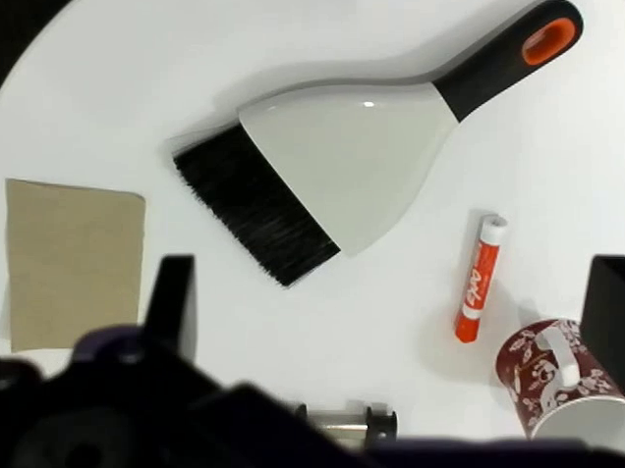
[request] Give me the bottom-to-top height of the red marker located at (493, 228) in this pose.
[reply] Approx. 2.1 cm
